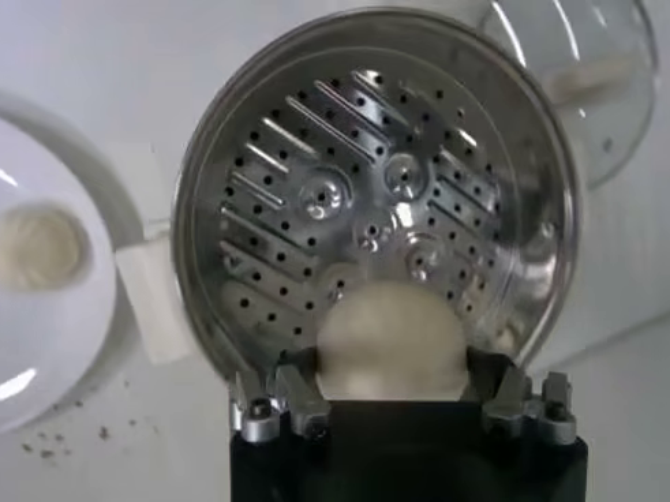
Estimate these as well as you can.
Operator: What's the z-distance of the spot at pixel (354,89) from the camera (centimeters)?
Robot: 36.1cm.
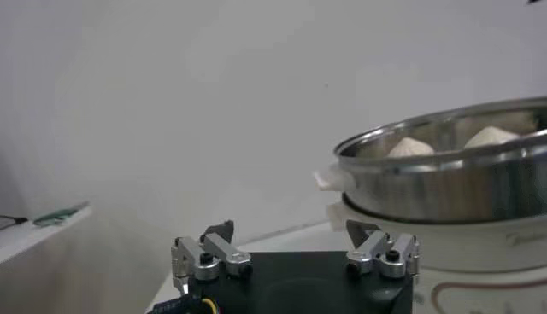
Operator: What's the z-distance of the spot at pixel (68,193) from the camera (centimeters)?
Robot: 70.5cm.
